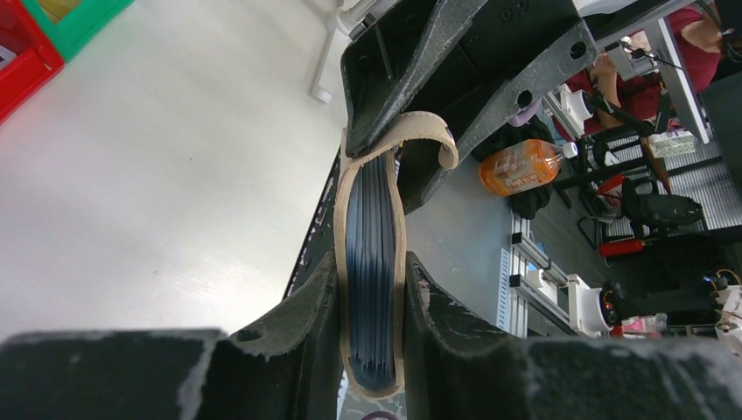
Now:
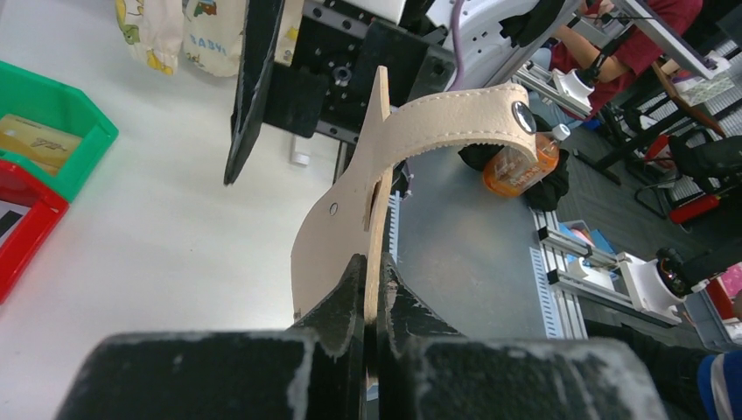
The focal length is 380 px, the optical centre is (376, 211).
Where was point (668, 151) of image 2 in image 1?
[618, 191]
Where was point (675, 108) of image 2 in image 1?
[639, 154]
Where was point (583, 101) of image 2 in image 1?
[579, 123]
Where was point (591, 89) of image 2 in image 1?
[590, 115]
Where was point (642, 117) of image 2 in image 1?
[608, 153]
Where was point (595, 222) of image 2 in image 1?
[540, 236]
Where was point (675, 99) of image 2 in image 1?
[644, 147]
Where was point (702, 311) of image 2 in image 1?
hidden
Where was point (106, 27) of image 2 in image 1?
out of view
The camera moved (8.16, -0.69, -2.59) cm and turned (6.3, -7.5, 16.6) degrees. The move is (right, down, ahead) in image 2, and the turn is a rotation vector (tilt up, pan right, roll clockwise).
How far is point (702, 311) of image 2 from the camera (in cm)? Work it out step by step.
Same point in image 1: hidden, so can't triangulate
Depth ≈ 290.1 cm
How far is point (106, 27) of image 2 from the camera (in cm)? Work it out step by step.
Same point in image 1: out of view, so can't triangulate
Depth ≈ 60.2 cm
